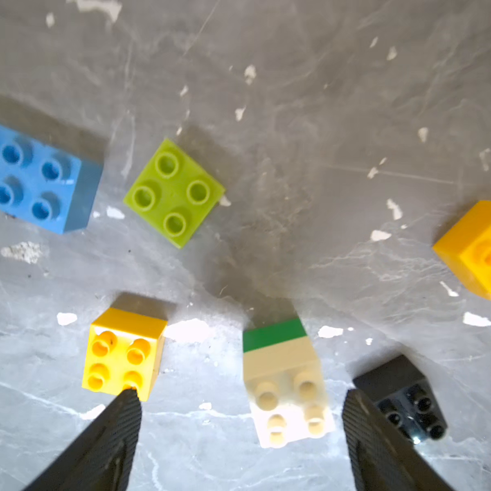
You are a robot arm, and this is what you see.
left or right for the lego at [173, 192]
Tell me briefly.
The lateral correction needed for the lego at [173, 192] is to the left.
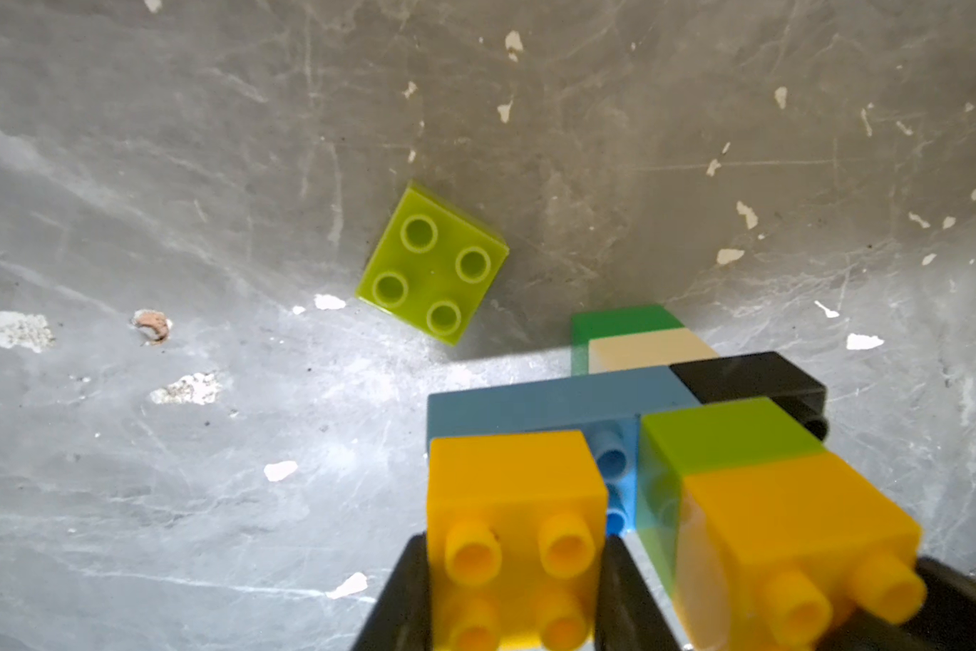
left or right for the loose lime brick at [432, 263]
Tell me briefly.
The lateral correction needed for the loose lime brick at [432, 263] is to the left.
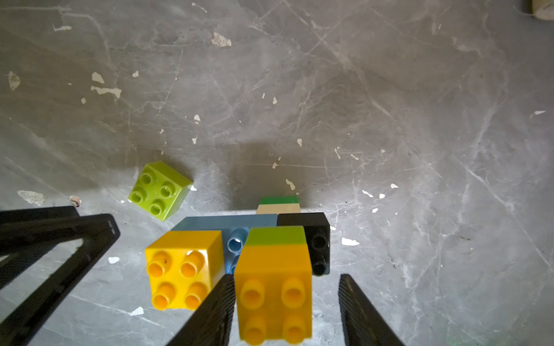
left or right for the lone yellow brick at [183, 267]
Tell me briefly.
The lateral correction needed for the lone yellow brick at [183, 267] is to the left.
